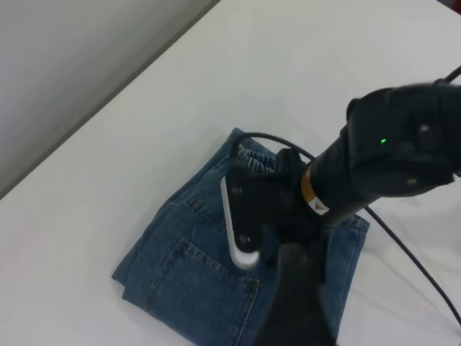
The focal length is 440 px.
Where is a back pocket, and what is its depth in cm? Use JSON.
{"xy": [204, 302], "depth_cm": 52.9}
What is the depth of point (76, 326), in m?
0.55
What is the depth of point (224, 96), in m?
0.68
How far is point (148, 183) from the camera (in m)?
0.62
